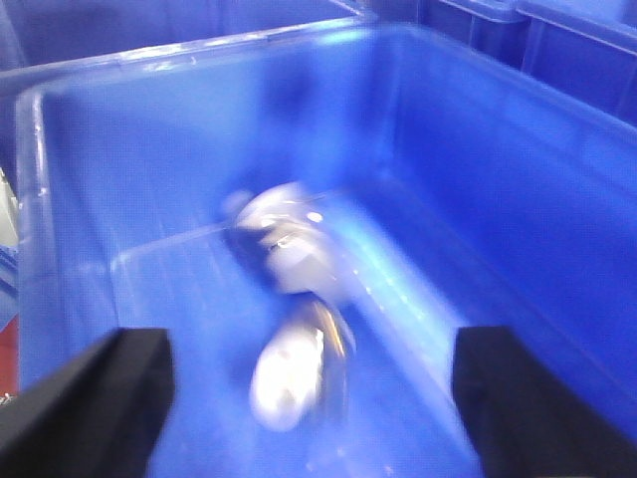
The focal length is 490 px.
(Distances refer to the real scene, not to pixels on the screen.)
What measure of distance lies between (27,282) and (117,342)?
0.475 feet

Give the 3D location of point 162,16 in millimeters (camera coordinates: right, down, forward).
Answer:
(-216, -301, 740)

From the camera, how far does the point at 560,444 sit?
71mm

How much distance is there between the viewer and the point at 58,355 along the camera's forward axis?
20.0cm

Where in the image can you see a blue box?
(498,149)

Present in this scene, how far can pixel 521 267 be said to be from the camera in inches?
14.97

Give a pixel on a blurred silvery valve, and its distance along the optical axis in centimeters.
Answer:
(303, 261), 40.3 centimeters

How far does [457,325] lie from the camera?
380 mm

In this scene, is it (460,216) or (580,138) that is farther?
(460,216)

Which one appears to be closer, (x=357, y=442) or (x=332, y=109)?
(x=357, y=442)

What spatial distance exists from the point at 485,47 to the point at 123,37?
53.4 cm

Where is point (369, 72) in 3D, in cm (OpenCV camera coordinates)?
(5.7, -13.4, 45.3)

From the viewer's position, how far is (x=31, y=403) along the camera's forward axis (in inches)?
3.07

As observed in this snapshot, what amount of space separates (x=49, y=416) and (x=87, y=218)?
0.29 m

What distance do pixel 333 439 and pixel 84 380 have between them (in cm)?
25.5

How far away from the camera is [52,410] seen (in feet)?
0.25

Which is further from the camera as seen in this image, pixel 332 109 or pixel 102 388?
pixel 332 109

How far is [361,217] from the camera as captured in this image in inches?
18.61

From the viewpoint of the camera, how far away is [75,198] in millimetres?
325
